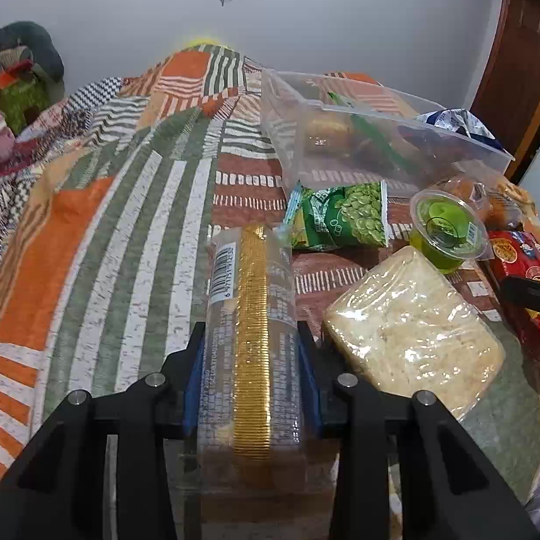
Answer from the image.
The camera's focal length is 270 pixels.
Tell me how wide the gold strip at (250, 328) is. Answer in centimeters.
1.2cm
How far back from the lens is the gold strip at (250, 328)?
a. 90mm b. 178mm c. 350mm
a.
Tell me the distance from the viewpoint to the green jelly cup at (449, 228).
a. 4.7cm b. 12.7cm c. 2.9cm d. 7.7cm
b.
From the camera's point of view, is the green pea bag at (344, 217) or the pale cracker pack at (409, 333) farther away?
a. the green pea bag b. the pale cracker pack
a.
